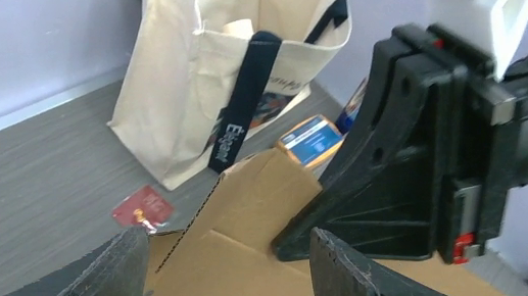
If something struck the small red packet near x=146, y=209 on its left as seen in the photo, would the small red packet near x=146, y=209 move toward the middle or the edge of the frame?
the middle

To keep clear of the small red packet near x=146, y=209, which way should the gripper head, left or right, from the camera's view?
right

